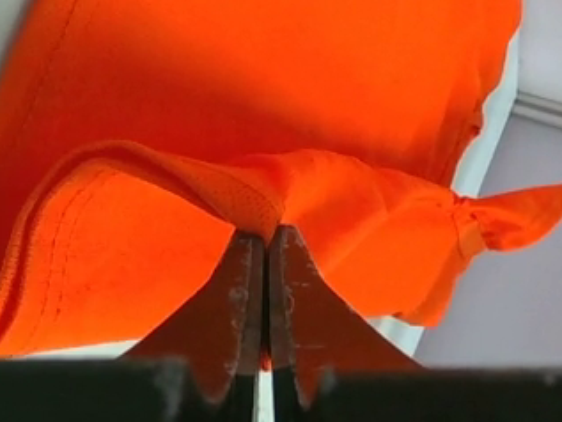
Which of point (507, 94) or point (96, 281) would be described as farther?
point (507, 94)

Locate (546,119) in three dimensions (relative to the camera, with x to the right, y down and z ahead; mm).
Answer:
(356, -123, 922)

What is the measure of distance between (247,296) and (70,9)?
0.286 feet

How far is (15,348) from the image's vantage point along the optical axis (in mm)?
161

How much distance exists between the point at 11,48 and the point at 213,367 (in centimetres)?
9.8

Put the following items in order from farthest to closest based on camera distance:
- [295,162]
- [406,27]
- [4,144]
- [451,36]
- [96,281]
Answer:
[451,36] → [406,27] → [295,162] → [96,281] → [4,144]

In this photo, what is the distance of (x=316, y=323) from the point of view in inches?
3.63

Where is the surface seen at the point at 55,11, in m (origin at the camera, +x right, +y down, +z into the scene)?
(-0.049, -0.044, 0.148)

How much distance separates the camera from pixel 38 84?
0.152m

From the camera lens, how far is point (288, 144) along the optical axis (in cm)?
28.0

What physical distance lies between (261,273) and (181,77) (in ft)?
0.334

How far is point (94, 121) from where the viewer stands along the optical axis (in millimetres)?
173

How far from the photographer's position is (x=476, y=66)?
1.756 feet

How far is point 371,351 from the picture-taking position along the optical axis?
0.273 feet

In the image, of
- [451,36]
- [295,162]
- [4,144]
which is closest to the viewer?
[4,144]

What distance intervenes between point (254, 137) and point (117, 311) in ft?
0.289

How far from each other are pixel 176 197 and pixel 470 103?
41.2 centimetres

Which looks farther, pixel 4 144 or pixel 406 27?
pixel 406 27

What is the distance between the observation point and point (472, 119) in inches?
22.71

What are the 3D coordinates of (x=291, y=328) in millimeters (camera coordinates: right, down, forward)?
(1, 15, 91)

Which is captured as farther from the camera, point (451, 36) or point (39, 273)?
point (451, 36)

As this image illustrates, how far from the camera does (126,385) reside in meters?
0.035

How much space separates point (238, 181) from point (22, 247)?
5.0 centimetres
